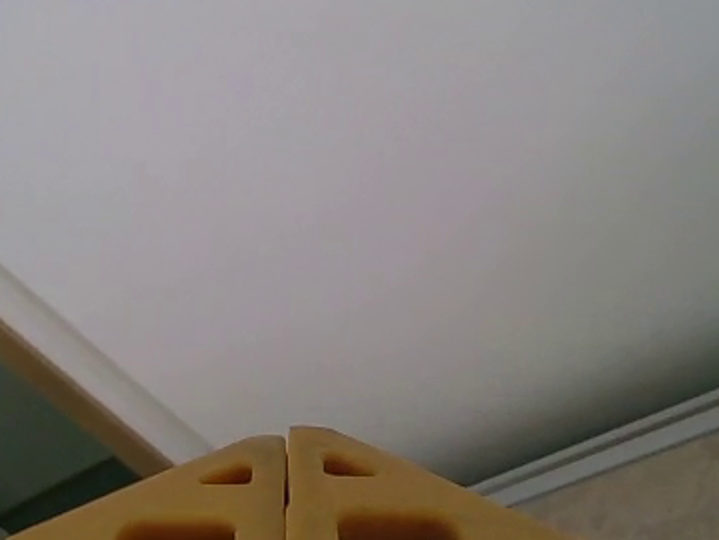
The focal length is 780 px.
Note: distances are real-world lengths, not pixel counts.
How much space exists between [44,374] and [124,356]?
0.355ft

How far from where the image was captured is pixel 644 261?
73.2cm

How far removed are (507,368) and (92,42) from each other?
1.691 feet

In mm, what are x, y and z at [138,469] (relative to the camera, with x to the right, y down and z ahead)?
(-280, 250, 993)

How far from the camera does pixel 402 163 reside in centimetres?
69.2

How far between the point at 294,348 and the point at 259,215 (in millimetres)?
171

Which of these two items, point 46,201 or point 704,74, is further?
point 46,201

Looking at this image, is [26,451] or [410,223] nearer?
[410,223]

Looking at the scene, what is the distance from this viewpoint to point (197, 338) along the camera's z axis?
852 millimetres

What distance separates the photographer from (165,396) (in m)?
0.92

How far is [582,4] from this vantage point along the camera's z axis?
0.59 m

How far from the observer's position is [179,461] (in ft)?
3.20

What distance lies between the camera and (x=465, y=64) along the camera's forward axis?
63.0 centimetres

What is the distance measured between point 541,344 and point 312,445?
2.437 ft

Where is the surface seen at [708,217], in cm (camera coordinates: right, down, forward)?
(29.8, -4.7, 69.8)

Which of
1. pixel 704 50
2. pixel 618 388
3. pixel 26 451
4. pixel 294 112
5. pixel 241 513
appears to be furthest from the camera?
pixel 26 451

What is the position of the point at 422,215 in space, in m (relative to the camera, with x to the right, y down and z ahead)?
(0.056, -0.051, 0.724)

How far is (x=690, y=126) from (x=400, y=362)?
0.36 m

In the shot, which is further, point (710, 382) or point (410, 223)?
point (710, 382)

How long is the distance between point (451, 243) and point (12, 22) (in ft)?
1.45

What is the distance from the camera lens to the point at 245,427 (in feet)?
3.06

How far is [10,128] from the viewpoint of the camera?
705 millimetres

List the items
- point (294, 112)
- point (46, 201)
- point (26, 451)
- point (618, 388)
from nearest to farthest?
point (294, 112) < point (46, 201) < point (618, 388) < point (26, 451)
